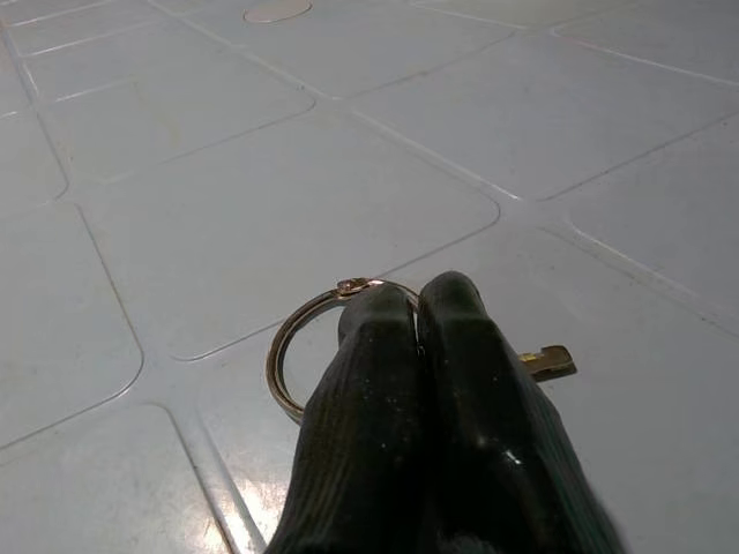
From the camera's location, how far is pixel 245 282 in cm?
13.5

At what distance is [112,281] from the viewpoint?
5.63 inches

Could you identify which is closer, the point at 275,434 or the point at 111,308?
the point at 275,434

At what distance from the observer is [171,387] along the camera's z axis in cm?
11.2

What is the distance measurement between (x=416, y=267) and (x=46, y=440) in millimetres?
99

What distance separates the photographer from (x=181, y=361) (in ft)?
0.386

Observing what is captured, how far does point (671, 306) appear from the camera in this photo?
110mm

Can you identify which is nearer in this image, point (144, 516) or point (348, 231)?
point (144, 516)

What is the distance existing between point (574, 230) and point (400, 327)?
0.081 metres

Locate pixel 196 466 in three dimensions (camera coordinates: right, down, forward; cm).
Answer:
(-3.6, 4.1, 9.8)

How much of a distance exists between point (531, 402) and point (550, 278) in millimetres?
69

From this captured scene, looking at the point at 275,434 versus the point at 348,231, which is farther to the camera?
the point at 348,231

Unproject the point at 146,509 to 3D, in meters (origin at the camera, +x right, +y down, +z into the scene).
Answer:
(-0.044, 0.048, 0.093)

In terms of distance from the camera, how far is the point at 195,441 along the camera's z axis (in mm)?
102

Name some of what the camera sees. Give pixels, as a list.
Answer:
- keys (303, 346)

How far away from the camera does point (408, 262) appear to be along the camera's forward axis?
0.133 meters

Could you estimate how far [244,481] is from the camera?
94mm

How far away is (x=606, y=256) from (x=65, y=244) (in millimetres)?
171
